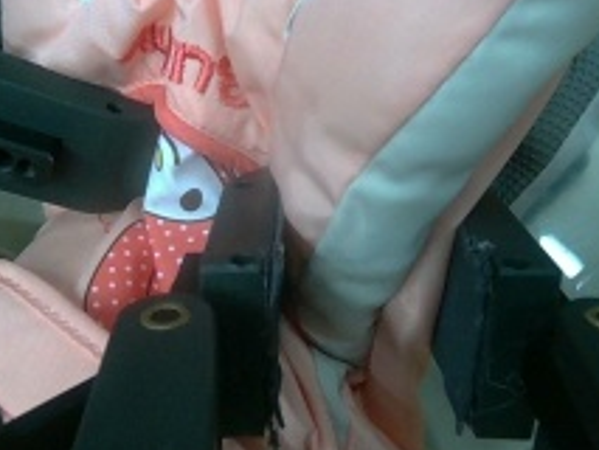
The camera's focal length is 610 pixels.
Depth of pixel column 448, row 293 from the viewer?
Answer: 90 mm
Say the depth of pixel column 170, row 46.
Answer: 95 mm
Range to pixel column 403, row 341?
Answer: 94 mm
Length of the straight line joining pixel column 299, row 412 and pixel column 321, row 386?
Answer: 5 mm
Camera-to-pixel column 82, row 209 range?
Answer: 97 mm
Looking at this photo, would you say pixel column 428, row 49 is nearer to the camera than pixel column 321, row 386?
Answer: yes
I'd like the distance from the camera to pixel column 299, row 412.
Answer: 92 mm
What's the spatial distance between pixel column 448, row 293 and pixel column 170, row 46?
Answer: 57 mm
